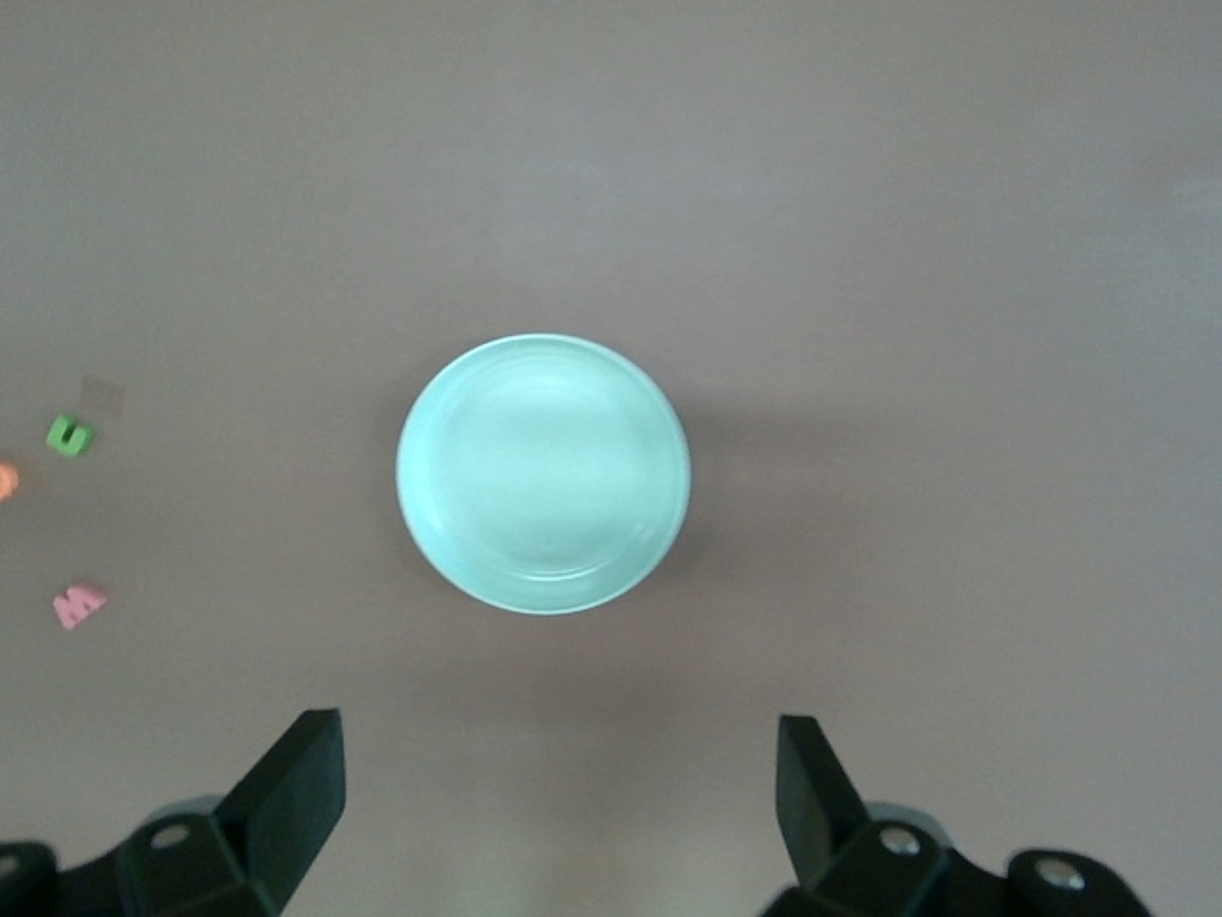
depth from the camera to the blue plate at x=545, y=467 Along the camera's viewing axis, the blue plate at x=545, y=467 is 52.5 cm out.
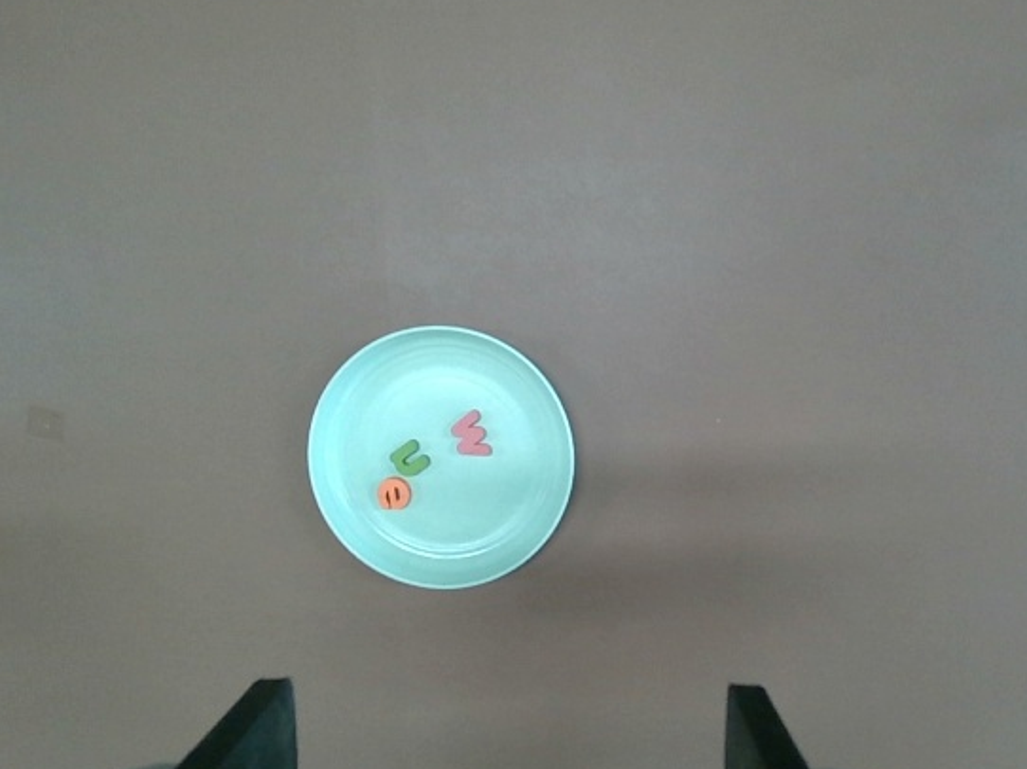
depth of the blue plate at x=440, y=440 Along the camera's viewing axis, the blue plate at x=440, y=440 is 56.3 cm out.
